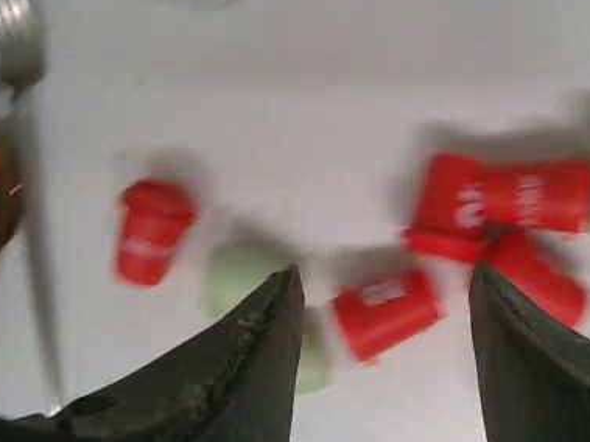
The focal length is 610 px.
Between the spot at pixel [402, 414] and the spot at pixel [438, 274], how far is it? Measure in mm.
68

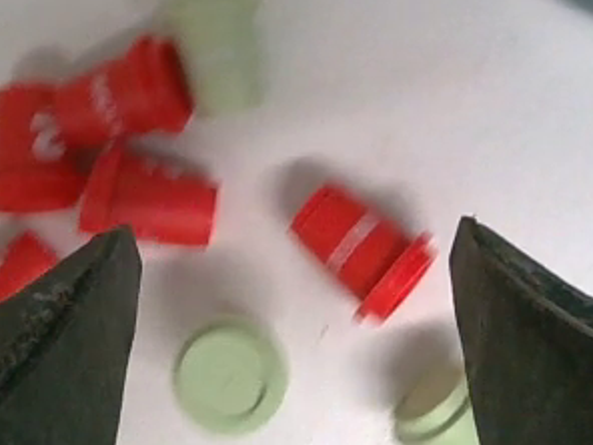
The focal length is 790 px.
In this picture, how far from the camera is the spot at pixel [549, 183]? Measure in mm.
282

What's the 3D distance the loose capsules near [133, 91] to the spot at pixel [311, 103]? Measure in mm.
66

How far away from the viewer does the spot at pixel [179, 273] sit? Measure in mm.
286

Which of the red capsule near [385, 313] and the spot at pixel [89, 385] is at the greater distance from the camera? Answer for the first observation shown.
spot at pixel [89, 385]

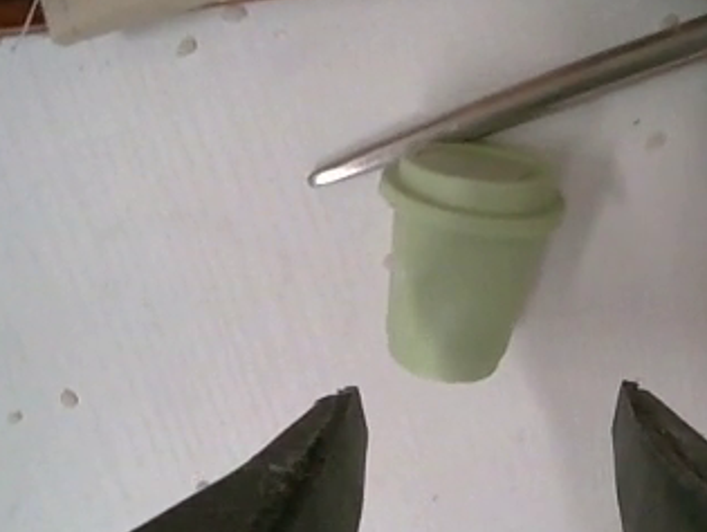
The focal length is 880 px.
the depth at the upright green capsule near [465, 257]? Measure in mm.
163

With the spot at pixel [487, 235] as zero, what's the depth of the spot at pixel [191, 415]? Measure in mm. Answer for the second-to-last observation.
119

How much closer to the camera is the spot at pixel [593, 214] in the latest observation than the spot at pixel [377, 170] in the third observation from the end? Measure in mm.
95

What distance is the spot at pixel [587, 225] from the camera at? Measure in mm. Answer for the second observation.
282

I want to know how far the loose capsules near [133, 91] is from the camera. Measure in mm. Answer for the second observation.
255

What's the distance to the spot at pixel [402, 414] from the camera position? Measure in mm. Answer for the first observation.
284

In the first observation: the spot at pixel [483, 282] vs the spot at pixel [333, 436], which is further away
spot at pixel [333, 436]

